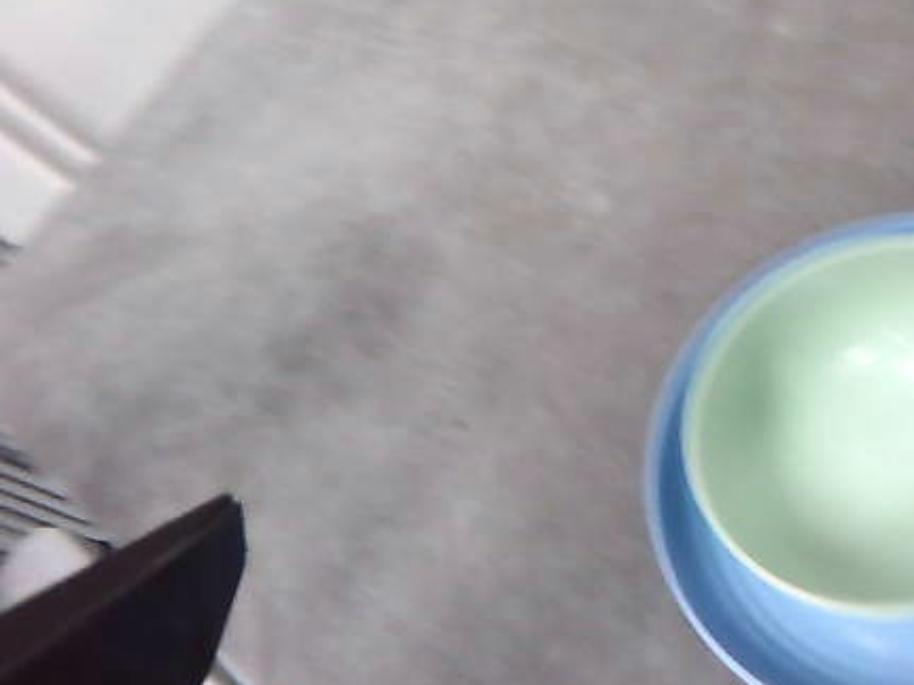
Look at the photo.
**Question:** Do you need to move left to be aligned with the green bowl near (895, 416)?
**Answer:** no

**Question:** Would the green bowl near (895, 416) remain out ahead of the end effector after it moves 30cm forward?
**Answer:** no

